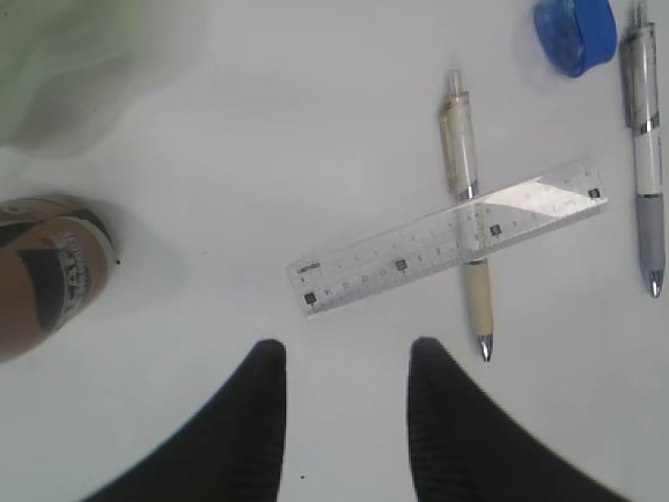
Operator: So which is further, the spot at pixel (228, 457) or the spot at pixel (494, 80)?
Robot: spot at pixel (494, 80)
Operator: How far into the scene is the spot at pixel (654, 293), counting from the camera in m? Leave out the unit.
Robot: 0.306
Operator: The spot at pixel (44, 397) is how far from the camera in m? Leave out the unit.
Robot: 0.292
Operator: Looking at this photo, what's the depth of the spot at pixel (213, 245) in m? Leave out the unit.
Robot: 0.285
